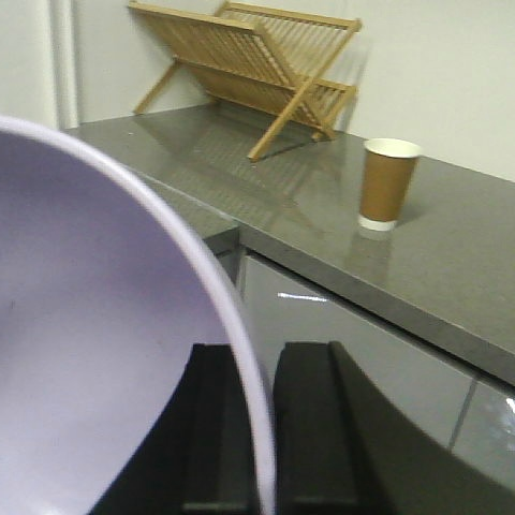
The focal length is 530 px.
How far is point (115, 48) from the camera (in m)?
1.26
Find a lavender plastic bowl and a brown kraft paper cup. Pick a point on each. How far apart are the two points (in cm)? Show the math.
Lavender plastic bowl: at (71, 292), depth ≈ 15.4 cm
Brown kraft paper cup: at (391, 158), depth ≈ 78.6 cm
Difference across the image ≈ 27.6 cm
Depth difference = 78.6 - 15.4 = 63.2 cm
Distance = sqrt(difference across the image^2 + depth difference^2) = sqrt(27.6^2 + 63.2^2) = 69.0 cm
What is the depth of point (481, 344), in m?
0.63
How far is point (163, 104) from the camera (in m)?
1.42
